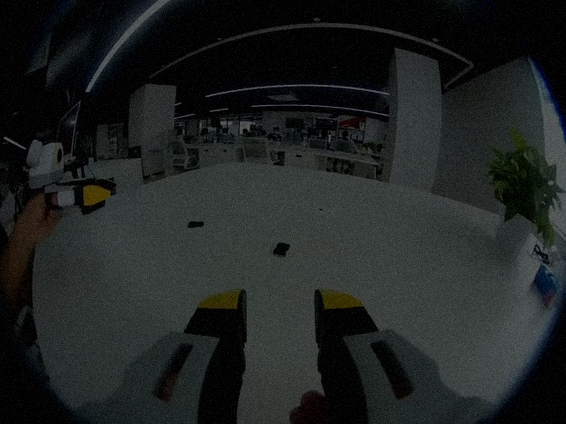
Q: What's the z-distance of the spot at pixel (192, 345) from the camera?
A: about 2.1 inches
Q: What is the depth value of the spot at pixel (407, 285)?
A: about 8.3 inches
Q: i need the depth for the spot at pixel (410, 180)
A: about 79.1 inches
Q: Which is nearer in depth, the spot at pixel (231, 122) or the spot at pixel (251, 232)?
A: the spot at pixel (251, 232)
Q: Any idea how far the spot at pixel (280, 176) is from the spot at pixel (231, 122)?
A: about 196.9 inches
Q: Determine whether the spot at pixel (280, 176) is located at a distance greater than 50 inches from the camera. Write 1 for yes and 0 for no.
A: 0
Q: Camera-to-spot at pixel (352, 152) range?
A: about 150.0 inches
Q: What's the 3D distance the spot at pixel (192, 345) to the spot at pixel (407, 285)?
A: about 10.7 inches
